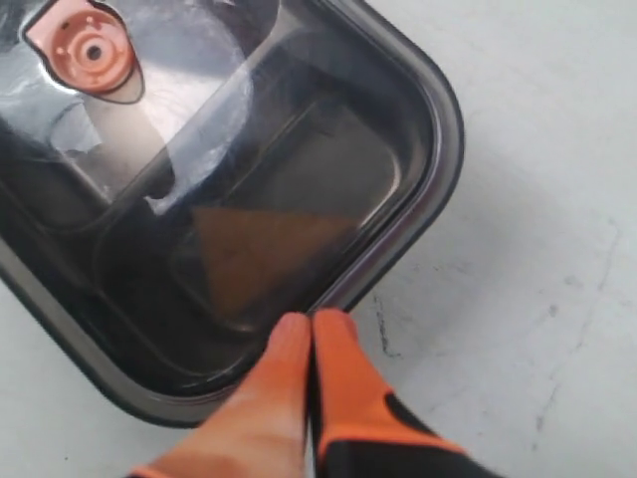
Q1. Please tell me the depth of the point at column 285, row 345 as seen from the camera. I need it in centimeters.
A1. Roughly 9.7 cm.

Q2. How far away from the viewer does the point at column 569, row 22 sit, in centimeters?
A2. The depth is 22.4 cm.

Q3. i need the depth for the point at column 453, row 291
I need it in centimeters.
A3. Roughly 22.1 cm.

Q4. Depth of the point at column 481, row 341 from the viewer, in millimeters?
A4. Approximately 217 mm.

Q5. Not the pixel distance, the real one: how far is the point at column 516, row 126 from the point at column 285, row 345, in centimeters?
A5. Around 17.2 cm.

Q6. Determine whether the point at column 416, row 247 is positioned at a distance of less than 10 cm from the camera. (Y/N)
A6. N

